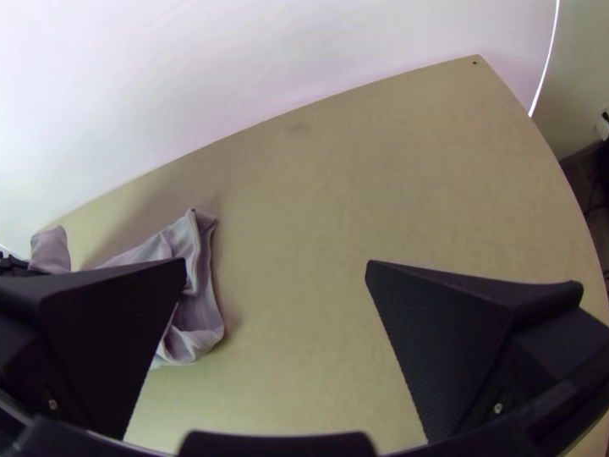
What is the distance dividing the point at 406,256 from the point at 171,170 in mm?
398

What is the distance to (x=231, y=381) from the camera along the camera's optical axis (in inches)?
11.60

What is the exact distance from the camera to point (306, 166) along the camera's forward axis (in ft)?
1.194

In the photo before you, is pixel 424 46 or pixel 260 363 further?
pixel 424 46

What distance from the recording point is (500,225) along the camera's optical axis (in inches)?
10.12

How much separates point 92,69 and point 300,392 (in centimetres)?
49.3

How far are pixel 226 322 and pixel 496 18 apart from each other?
60.9cm

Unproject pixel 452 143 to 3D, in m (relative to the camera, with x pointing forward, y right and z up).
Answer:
(0.305, 0.180, 0.095)

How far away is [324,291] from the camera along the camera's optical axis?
30.2 cm

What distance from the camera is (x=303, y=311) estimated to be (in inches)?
11.89

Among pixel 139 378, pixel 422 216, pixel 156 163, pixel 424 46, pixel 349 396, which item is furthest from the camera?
pixel 156 163

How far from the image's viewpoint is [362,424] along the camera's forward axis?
238 millimetres

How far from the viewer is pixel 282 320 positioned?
1.001ft

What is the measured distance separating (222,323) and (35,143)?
0.499 metres

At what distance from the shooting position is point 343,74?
1.260 feet

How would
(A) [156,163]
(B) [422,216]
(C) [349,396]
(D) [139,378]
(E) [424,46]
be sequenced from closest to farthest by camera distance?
1. (D) [139,378]
2. (C) [349,396]
3. (B) [422,216]
4. (E) [424,46]
5. (A) [156,163]

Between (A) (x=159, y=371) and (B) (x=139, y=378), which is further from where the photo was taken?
(A) (x=159, y=371)

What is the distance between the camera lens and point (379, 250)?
297 mm

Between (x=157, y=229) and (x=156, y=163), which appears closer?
(x=157, y=229)

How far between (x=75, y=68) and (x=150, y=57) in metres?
0.124

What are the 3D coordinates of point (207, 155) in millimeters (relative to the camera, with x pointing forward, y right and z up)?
(438, -155, 116)

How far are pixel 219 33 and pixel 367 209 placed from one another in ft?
0.941

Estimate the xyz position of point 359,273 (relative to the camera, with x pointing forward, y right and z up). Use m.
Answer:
(0.296, 0.057, -0.047)
